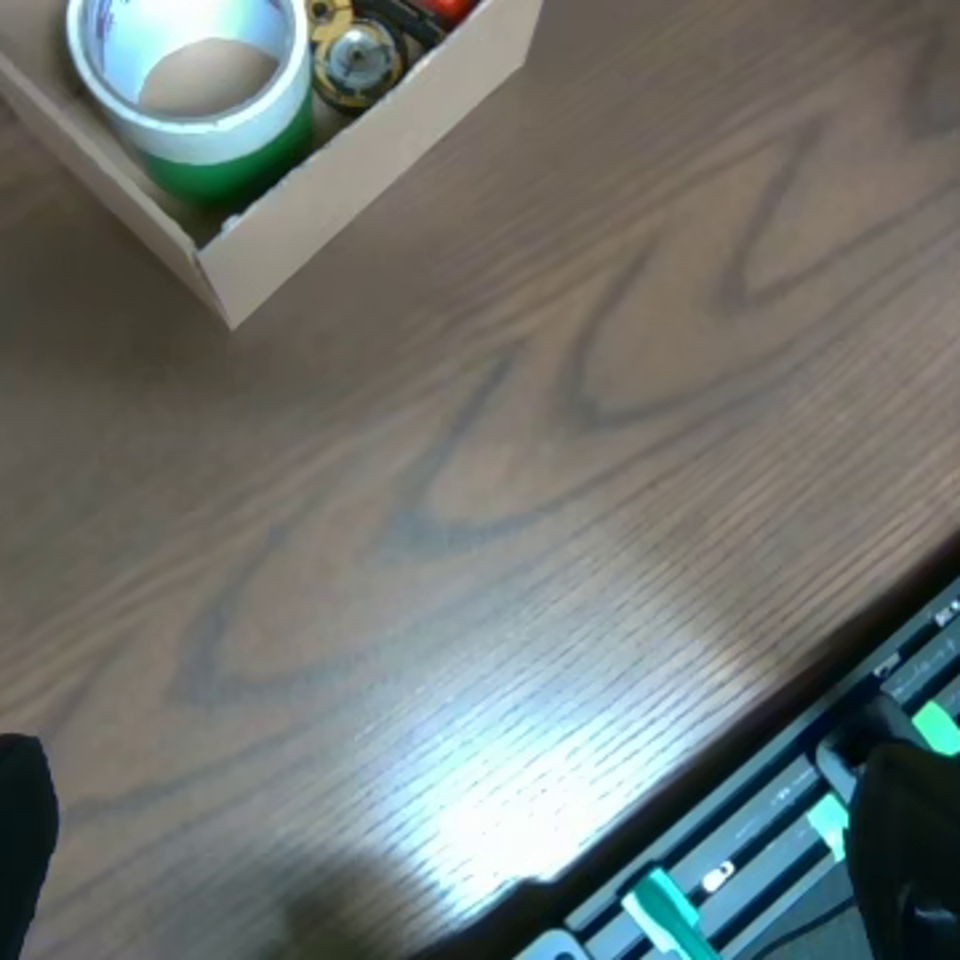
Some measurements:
If you faced the camera, which of your ears, left or right, would be farther from the box near column 236, row 254? left
If you guide a person facing the camera toward the box near column 236, row 254 by clock directions, with 12 straight ahead, is it closer to 3 o'clock or 9 o'clock? 3 o'clock
